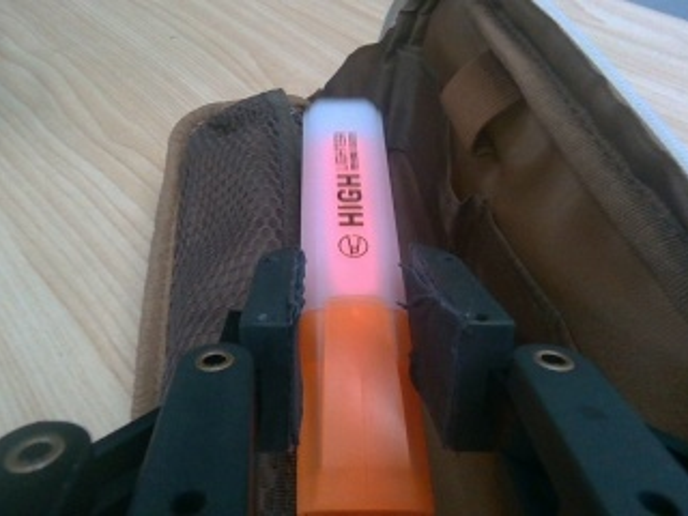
(1) What's the distance from my viewpoint to the surface at column 46, row 388?
Solution: Roughly 0.166 meters.
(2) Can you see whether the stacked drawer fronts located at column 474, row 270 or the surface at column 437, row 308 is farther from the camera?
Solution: Not found.
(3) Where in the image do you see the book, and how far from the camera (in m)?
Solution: Book not found.
(4) How far away from the viewer does the highlighter located at column 349, row 216 sit?
Solution: Roughly 0.119 meters.
